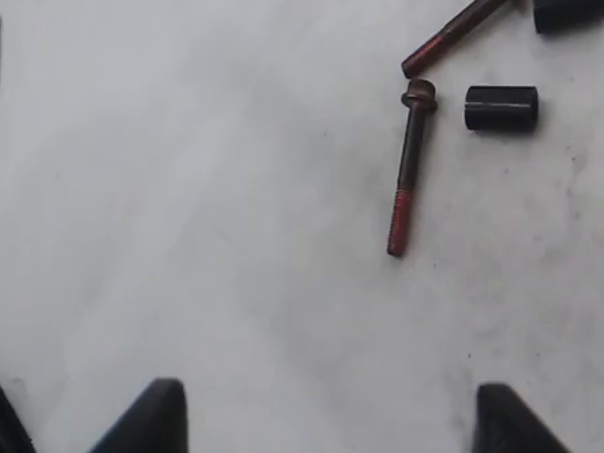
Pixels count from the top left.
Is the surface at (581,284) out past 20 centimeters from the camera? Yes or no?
yes

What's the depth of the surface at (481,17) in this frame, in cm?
~31.7 centimeters

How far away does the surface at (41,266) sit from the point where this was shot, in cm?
~44.8 centimeters

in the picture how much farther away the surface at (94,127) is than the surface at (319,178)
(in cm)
~10.2 centimeters

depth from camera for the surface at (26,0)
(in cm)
~51.5 centimeters

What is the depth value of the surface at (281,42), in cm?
~38.2 centimeters

